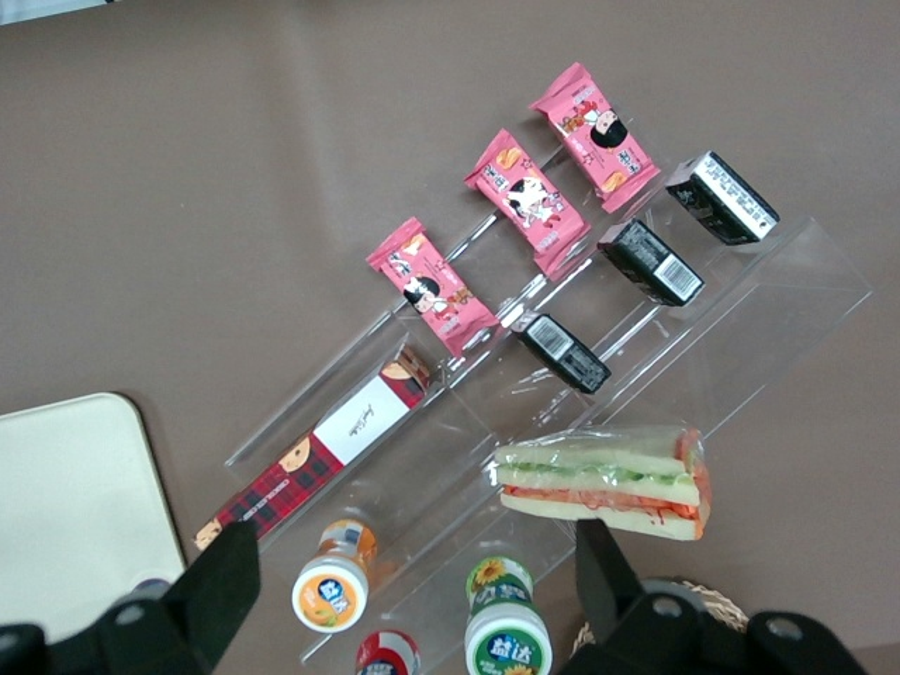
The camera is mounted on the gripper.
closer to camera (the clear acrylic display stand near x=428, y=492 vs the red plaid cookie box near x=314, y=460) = red plaid cookie box
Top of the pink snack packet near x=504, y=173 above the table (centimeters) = 6.9
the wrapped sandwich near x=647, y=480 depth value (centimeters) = 31.6
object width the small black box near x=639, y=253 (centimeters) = 3.5
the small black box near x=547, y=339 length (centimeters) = 7.8
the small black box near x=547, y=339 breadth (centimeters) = 3.0
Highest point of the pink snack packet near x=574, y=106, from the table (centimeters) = 7.0
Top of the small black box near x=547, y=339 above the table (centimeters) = 14.4
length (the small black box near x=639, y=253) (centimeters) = 7.9
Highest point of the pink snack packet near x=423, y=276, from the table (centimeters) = 6.8
